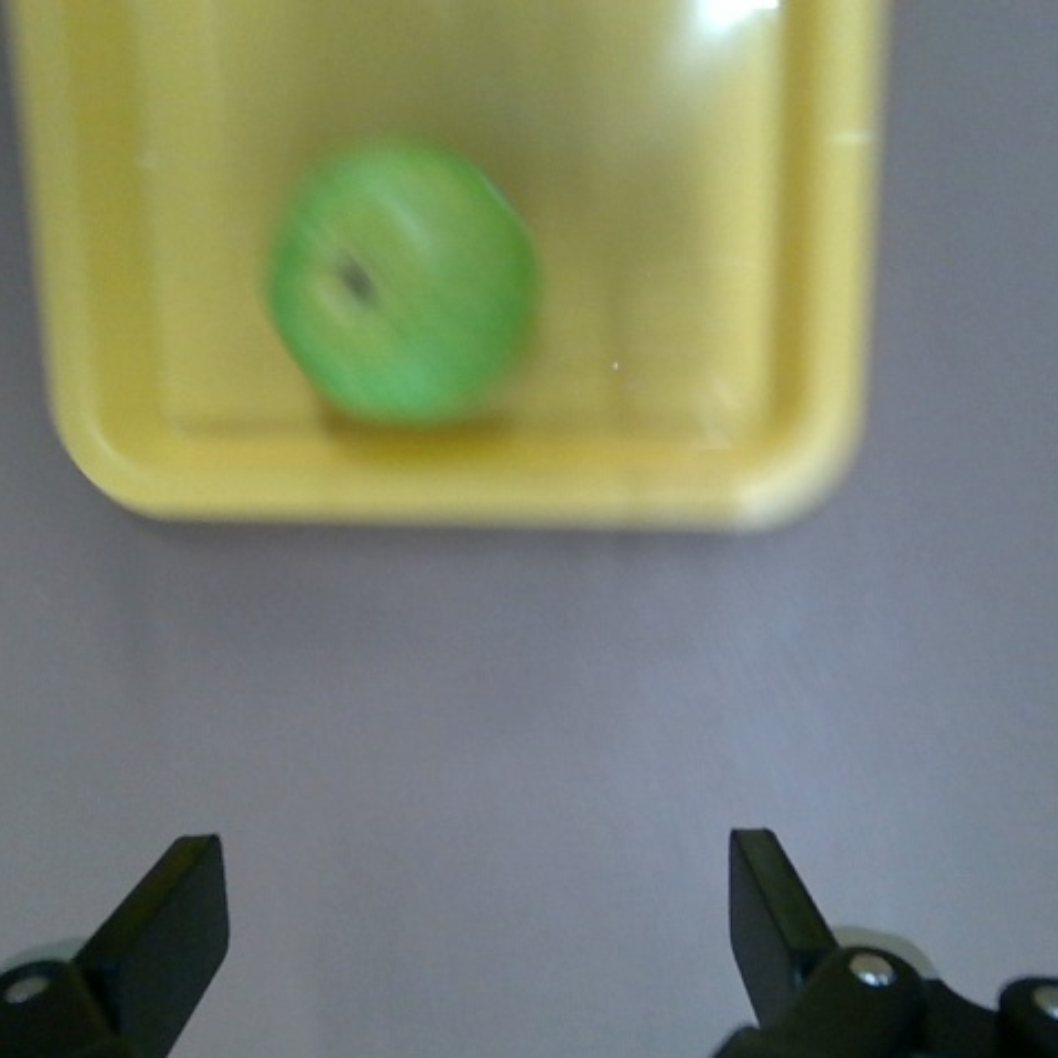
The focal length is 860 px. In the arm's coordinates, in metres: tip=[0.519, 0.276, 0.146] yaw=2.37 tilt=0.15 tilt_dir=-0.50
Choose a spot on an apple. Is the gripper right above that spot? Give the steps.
Apple: pixel (403, 277)
Where the gripper would land: (559, 634)
Error right in the picture ≈ -0.030 m
Error up in the picture ≈ 0.116 m
Picture right, in the arm's axes = (cos(yaw), sin(yaw)) = (cos(2.37), sin(2.37)) = (-0.717, 0.697)
Picture up, in the arm's axes = (-sin(yaw), cos(yaw)) = (-0.697, -0.717)
Move = error right × picture right + error up × picture up = -0.030 × (-0.717, 0.697) + 0.116 × (-0.697, -0.717) = (-0.059, -0.104) m
Target = tip + move = (0.519, 0.276) + (-0.059, -0.104) = (0.460, 0.172) m
Distance to move = √((-0.059)² + (-0.104)²) = 0.120 m
Lined up (within 0.02 m)? 0.120 ≥ 0.02, so no
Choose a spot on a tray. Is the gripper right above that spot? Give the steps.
Tray: pixel (678, 144)
Where the gripper would land: (559, 634)
Error right in the picture ≈ 0.041 m
Error up in the picture ≈ 0.164 m
Picture right, in the arm's axes = (cos(yaw), sin(yaw)) = (cos(2.37), sin(2.37)) = (-0.717, 0.697)
Picture up, in the arm's axes = (-sin(yaw), cos(yaw)) = (-0.697, -0.717)
Move = error right × picture right + error up × picture up = 0.041 × (-0.717, 0.697) + 0.164 × (-0.697, -0.717) = (-0.144, -0.089) m
Target = tip + move = (0.519, 0.276) + (-0.144, -0.089) = (0.375, 0.187) m
Distance to move = √((-0.144)² + (-0.089)²) = 0.169 m
Lined up (within 0.02 m)? 0.169 ≥ 0.02, so no
